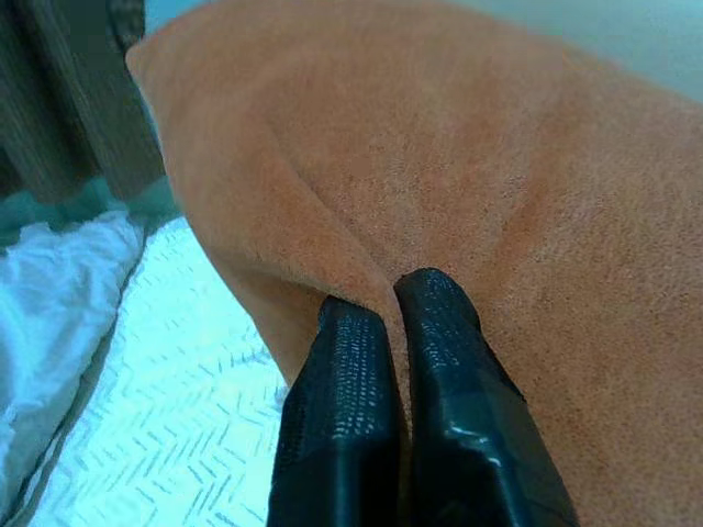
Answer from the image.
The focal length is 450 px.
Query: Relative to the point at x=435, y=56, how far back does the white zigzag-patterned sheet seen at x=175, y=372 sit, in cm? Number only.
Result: 38
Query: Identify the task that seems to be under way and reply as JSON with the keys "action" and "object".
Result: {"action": "gripping and lifting or moving", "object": "orange-brown cloth"}
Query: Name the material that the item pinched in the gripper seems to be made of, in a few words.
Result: Soft, fuzzy fabric
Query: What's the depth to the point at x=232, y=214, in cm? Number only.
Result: 11
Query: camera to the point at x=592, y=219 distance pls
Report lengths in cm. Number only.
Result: 10
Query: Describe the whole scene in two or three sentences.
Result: Two black, textured gripper fingers pinch a fold of a large orange-brown cloth that fills much of the view. To the left is a white surface with a zigzag-like pattern, with crumpled white fabric beside it. Dark, vertically folded material hangs in the upper left, and the background at the top right is a plain pale blue-green.
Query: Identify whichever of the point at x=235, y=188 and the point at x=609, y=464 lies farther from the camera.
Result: point at x=235, y=188
